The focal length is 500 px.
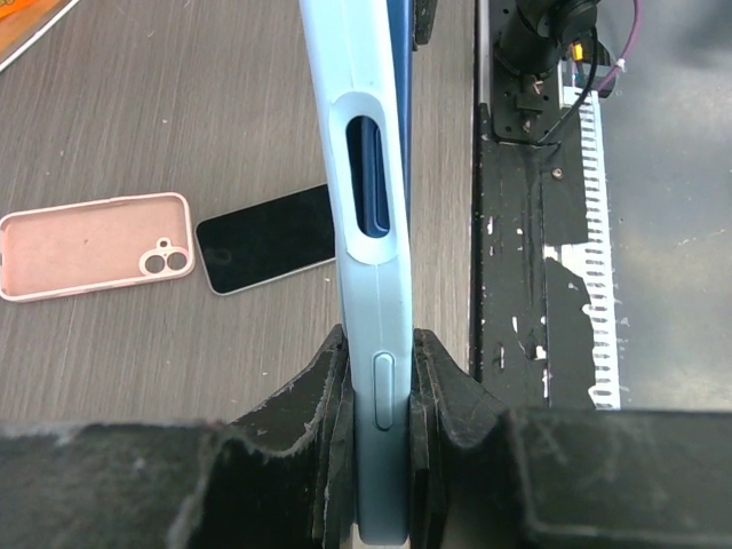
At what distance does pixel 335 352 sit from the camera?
11.5 cm

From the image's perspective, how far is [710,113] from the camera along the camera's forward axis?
0.51 m

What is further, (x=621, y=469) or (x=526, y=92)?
(x=526, y=92)

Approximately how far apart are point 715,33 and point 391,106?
662 mm

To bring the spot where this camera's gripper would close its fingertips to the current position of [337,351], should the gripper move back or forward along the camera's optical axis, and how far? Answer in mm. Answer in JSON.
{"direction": "back", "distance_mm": 33}

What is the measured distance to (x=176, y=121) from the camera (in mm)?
466

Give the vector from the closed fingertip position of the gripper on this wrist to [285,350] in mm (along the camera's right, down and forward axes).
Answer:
(-73, 45, 272)

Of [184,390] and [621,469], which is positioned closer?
[621,469]

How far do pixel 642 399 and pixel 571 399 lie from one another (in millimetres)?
68

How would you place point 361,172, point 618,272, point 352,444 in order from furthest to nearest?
point 618,272, point 352,444, point 361,172

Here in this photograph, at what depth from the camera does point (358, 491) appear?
10.6 cm

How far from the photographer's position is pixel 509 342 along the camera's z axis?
0.43 meters

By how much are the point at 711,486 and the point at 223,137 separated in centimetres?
48.3

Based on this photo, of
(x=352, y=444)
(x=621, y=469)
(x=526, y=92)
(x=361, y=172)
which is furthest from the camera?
(x=526, y=92)

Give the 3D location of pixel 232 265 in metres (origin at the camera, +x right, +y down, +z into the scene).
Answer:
(-0.113, -0.007, 0.429)

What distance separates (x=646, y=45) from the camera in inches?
20.81

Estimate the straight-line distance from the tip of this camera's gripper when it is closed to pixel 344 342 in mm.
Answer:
30

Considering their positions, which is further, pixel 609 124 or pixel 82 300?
pixel 609 124

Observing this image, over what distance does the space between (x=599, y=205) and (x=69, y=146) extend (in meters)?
0.50

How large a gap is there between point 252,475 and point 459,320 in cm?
40.9

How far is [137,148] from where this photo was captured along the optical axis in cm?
45.7

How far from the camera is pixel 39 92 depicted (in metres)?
0.46

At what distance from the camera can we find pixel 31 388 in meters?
0.40

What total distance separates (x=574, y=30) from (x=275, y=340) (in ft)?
1.19

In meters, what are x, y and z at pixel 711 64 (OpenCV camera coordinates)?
(0.388, -0.236, 0.528)

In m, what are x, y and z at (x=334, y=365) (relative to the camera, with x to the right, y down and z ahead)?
(-0.007, 0.020, 0.107)

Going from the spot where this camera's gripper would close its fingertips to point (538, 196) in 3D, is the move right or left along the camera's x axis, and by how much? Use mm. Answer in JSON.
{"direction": "right", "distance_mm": 162}
